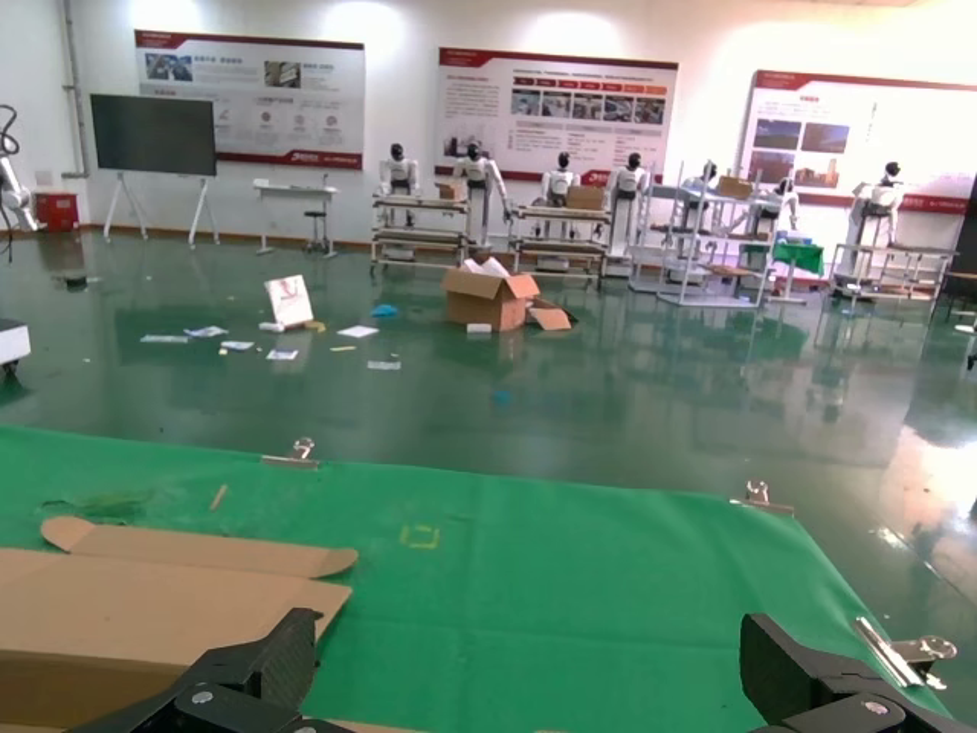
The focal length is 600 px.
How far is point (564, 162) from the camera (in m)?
6.059
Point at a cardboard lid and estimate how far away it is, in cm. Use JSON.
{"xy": [77, 535], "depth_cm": 58.2}
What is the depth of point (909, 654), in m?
0.522
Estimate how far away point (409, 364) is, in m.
3.644
